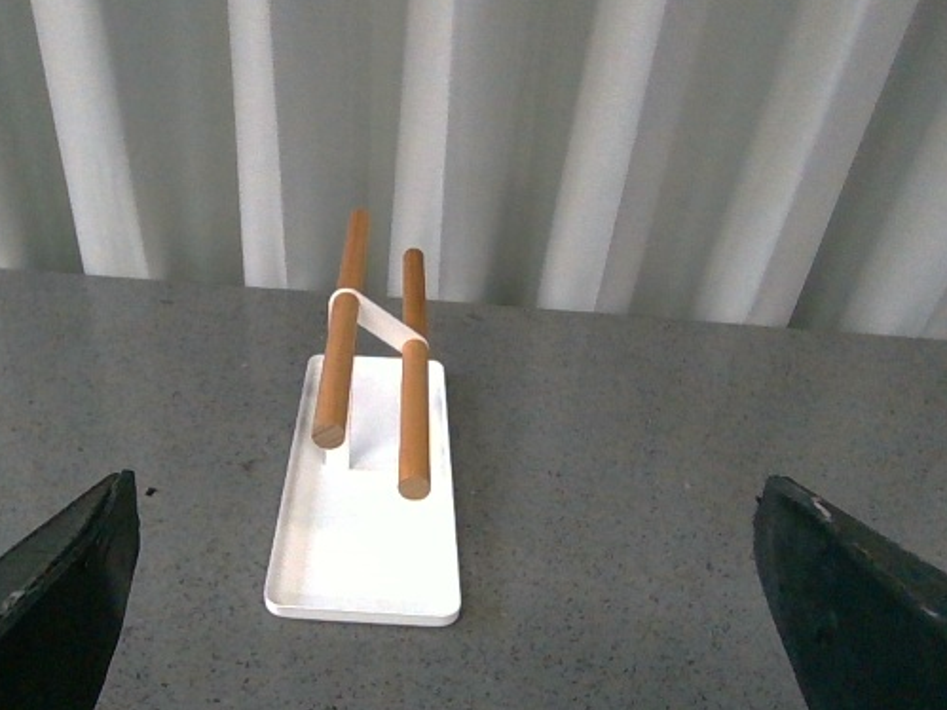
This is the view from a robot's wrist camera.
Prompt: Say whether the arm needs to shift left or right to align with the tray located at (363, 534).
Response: left

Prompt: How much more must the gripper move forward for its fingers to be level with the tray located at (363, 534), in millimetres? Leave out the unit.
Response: 260

